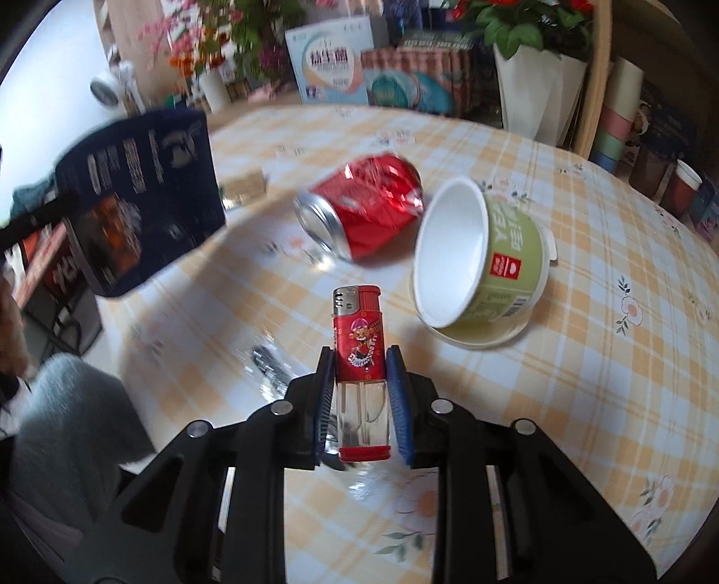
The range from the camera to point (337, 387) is 117 mm.
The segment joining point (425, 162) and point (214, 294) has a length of 279 mm.
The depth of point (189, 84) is 1116 mm.
